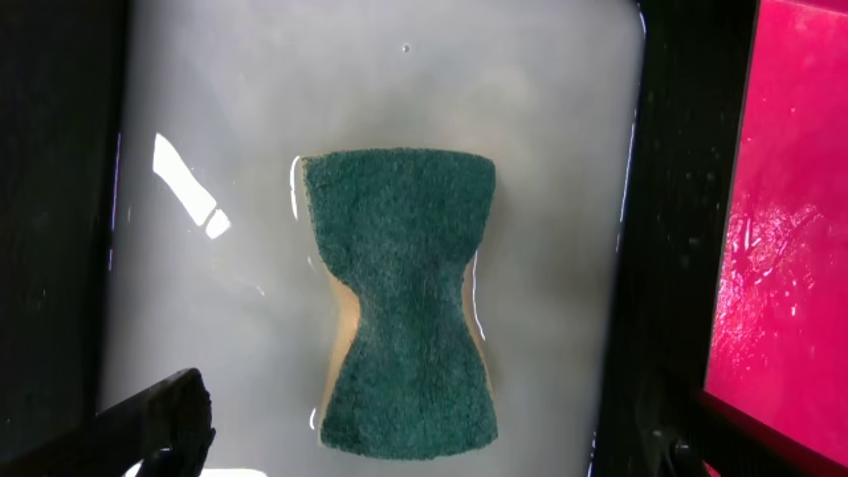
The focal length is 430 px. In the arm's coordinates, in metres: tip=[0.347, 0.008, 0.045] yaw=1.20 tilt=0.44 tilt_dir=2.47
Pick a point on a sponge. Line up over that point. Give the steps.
Sponge: at (399, 199)
Where the gripper would land: (407, 355)
Offset right in the image ~ -0.003 m
Offset up in the image ~ 0.044 m
Image right, in the arm's axes = (cos(yaw), sin(yaw)) = (cos(1.20), sin(1.20)) = (0.362, 0.932)
Image up, in the arm's axes = (-sin(yaw), cos(yaw)) = (-0.932, 0.362)
Move = offset right * image right + offset up * image up = -0.003 * (0.362, 0.932) + 0.044 * (-0.932, 0.362) = (-0.042, 0.013) m
Goal = tip + move = (0.347, 0.008) + (-0.042, 0.013) = (0.305, 0.021) m
Length of the move = sqrt((-0.042)**2 + 0.013**2) = 0.044 m
Already lined up (within 0.02 m)? 0.044 >= 0.02, so no
